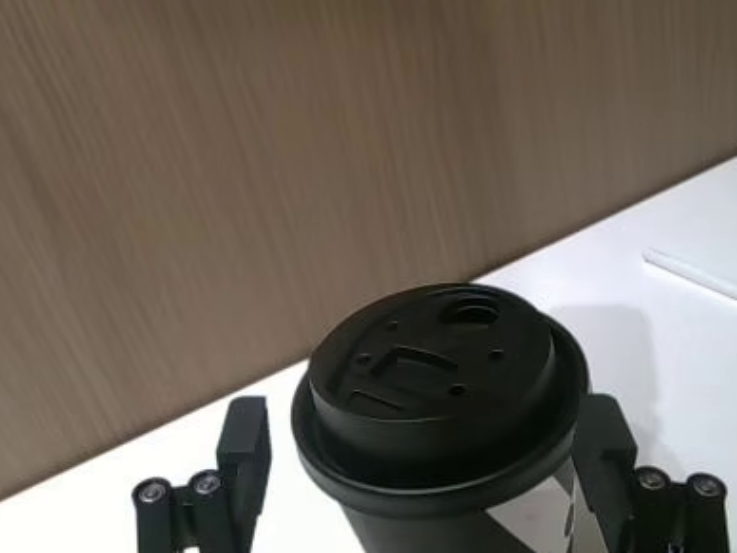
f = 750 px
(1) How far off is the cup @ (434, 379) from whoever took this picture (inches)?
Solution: 8 in.
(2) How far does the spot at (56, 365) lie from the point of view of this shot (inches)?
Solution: That's 14 in.
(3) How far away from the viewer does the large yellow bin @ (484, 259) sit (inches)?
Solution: I don't see a large yellow bin.
